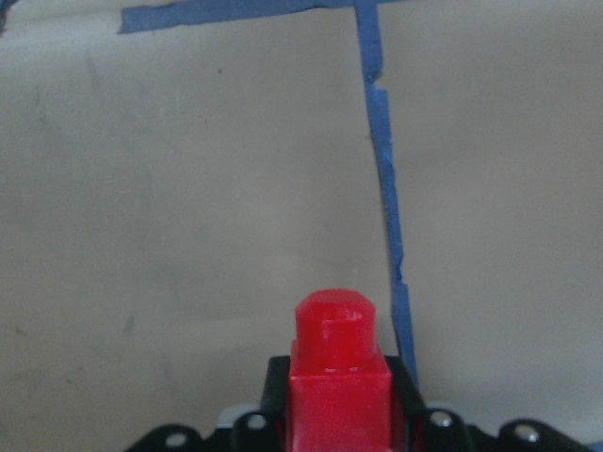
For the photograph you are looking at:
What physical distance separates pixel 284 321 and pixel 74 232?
101 millimetres

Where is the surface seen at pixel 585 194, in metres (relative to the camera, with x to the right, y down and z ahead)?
(0.133, -0.014, 0.207)

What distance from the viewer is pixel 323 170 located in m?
0.197

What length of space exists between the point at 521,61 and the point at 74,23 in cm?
19.6

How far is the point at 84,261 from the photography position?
0.193 m

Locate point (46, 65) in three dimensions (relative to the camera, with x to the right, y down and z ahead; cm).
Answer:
(-11.0, -6.7, 18.3)

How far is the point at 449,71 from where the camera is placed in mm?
196

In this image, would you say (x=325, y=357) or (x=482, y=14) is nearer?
(x=325, y=357)

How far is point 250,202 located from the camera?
0.196 m

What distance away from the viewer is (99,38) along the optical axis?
18.4cm

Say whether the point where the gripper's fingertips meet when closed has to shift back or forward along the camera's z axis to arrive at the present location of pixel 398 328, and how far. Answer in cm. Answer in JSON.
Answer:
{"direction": "forward", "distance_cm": 4.8}

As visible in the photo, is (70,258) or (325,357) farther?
(70,258)

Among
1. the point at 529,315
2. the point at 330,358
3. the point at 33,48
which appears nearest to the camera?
the point at 330,358

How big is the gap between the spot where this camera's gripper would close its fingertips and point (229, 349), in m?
0.063

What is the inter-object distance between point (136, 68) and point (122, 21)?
2.0cm

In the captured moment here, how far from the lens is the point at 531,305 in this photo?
0.212 m

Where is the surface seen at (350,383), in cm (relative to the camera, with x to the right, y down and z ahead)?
(1.3, 4.9, 13.4)

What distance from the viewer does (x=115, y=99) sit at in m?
0.187

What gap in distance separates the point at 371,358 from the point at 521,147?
0.127 metres

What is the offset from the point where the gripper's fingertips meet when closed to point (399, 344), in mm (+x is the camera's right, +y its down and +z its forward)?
(33, -2, 49)

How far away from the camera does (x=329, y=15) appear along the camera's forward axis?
0.190 m

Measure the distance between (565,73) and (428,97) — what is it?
66 mm

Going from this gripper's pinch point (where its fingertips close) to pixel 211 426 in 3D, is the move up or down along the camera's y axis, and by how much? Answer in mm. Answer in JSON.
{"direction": "down", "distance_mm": 36}

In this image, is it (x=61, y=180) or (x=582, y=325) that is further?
(x=582, y=325)

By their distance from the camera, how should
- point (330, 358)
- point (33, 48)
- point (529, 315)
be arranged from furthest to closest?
1. point (529, 315)
2. point (33, 48)
3. point (330, 358)

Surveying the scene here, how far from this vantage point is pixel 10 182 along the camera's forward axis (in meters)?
0.187

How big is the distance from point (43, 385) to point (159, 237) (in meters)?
0.087
